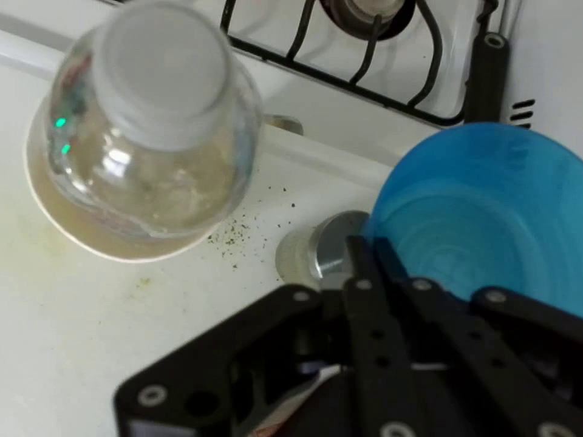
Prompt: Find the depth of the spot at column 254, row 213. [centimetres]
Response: Maybe 30.6 cm.

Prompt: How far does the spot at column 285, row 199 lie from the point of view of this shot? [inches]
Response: Somewhere near 12.4 in.

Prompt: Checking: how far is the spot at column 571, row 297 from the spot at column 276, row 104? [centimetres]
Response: Approximately 25.1 cm.

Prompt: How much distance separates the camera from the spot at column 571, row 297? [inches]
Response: Looks like 7.7 in.

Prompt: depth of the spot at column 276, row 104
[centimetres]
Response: That's 36.5 cm.

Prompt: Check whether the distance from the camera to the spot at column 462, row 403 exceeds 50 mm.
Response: Yes.

